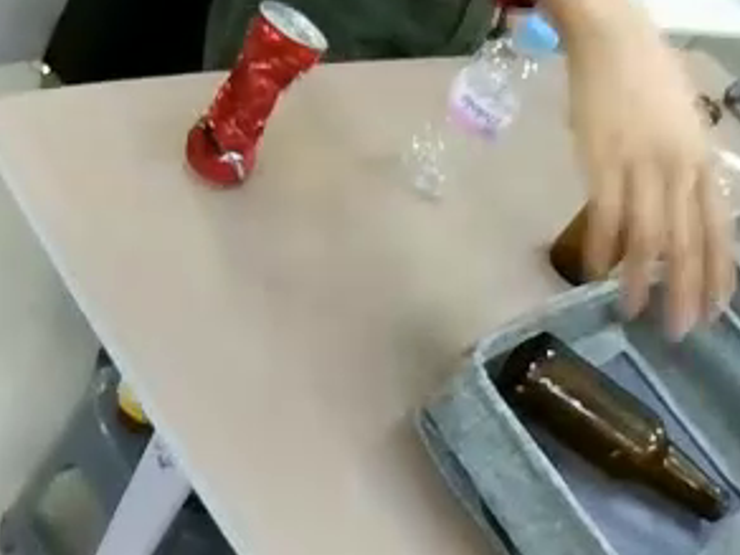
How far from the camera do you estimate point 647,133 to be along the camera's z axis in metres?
0.509

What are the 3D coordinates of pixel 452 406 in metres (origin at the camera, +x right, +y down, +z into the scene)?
(0.048, 0.075, 0.533)

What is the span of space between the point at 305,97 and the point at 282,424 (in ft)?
1.123

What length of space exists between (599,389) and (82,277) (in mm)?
339

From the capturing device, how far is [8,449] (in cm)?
135.4

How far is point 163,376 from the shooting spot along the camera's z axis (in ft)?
1.683

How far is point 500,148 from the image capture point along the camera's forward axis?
86.5cm

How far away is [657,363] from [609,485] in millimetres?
153

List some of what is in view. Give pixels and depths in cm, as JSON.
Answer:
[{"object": "red can", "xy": [257, 95], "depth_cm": 60.2}]

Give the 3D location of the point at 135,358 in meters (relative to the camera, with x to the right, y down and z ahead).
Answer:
(-0.134, 0.045, 0.512)

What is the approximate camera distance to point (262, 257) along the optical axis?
0.616m

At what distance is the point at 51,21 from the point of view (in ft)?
7.093

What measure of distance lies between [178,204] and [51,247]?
10.2 cm

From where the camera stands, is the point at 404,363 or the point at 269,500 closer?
the point at 269,500

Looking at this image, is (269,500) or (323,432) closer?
(269,500)

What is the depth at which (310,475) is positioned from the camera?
513 millimetres

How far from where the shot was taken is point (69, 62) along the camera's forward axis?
5.911 feet
